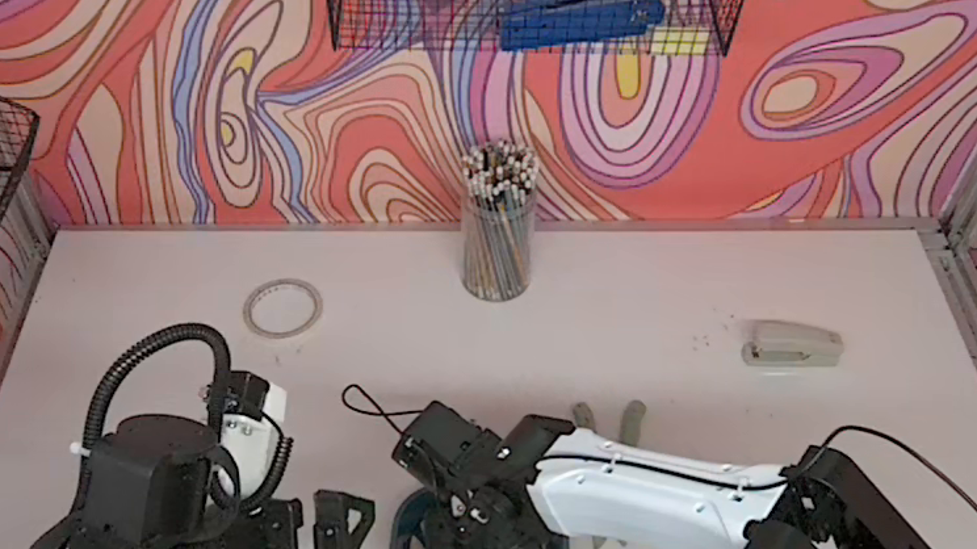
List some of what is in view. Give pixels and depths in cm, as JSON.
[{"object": "clear pencil cup", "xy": [499, 181], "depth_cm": 102.3}, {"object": "masking tape roll", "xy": [319, 307], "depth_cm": 114.7}]
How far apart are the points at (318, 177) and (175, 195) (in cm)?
18.6
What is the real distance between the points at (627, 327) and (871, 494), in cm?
58.2
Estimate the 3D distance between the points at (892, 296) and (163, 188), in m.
0.911
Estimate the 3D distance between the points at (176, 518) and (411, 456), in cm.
25.6
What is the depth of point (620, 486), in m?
0.618
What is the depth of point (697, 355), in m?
1.108
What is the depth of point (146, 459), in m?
0.519
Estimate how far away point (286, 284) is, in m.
1.162
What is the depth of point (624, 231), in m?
1.246
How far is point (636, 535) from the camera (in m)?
0.620
